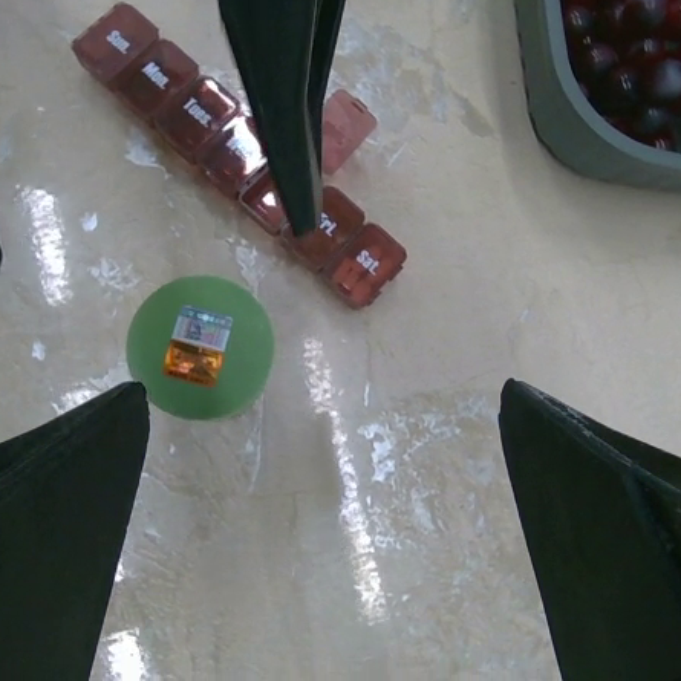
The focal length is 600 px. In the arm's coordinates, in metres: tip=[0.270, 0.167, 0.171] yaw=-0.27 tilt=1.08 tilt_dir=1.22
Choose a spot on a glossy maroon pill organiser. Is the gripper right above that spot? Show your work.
Glossy maroon pill organiser: at (161, 84)
Going straight down, the gripper lands at: (279, 419)
Offset right in the picture: about -0.065 m
Offset up in the picture: about 0.165 m
Picture right, in the arm's axes = (cos(yaw), sin(yaw)) = (cos(-0.27), sin(-0.27)) = (0.964, -0.267)
Picture up, in the arm's axes = (-sin(yaw), cos(yaw)) = (0.267, 0.964)
Move = offset right * picture right + offset up * picture up = -0.065 * (0.964, -0.267) + 0.165 * (0.267, 0.964) = (-0.019, 0.176) m
New position = tip + move = (0.270, 0.167) + (-0.019, 0.176) = (0.251, 0.343) m
Distance to move = sqrt((-0.019)^2 + 0.176^2) = 0.177 m
Lined up (within 0.02 m)? 0.177 >= 0.02, so no
